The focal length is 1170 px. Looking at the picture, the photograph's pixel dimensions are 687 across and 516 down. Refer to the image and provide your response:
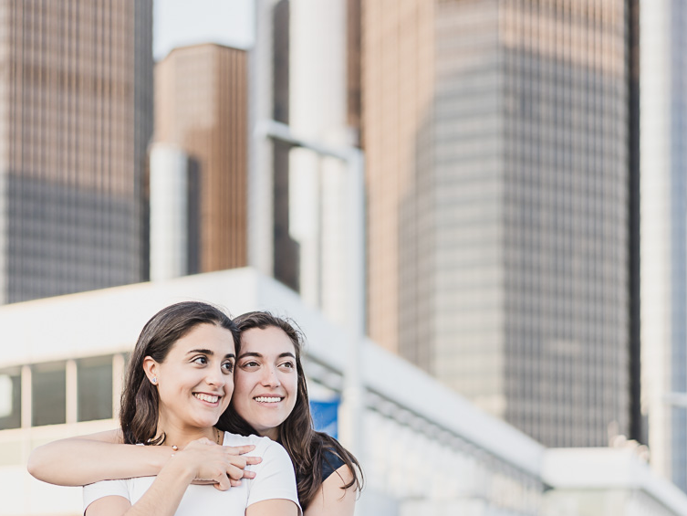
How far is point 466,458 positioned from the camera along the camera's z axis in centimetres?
4445

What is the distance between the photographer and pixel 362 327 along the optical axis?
15584 mm

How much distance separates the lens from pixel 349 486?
11.2 ft

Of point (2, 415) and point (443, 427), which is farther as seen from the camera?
point (443, 427)

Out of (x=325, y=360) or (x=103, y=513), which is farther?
(x=325, y=360)

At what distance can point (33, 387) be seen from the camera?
79.1 feet

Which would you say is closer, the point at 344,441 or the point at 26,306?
the point at 344,441

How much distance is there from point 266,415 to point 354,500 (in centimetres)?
36

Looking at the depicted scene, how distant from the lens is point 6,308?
24.0m

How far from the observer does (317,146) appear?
15404 millimetres

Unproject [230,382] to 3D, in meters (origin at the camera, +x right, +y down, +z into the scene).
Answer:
(-0.31, 0.33, 3.15)

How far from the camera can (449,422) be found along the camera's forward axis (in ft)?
132

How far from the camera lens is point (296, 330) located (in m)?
3.82

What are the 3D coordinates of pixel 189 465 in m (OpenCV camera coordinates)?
(-0.39, 0.52, 2.92)

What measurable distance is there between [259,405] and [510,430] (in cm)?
5081

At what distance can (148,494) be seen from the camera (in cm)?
288

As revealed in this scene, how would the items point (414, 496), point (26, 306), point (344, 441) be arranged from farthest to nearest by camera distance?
point (414, 496) → point (26, 306) → point (344, 441)

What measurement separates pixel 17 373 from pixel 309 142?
11.8 m

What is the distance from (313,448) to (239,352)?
15.0 inches

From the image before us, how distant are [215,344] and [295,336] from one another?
48 centimetres

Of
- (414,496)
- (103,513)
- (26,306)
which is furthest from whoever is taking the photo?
(414,496)

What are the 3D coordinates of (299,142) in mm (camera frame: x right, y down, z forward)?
(-570, -1507, 15191)

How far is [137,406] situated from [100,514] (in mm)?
364
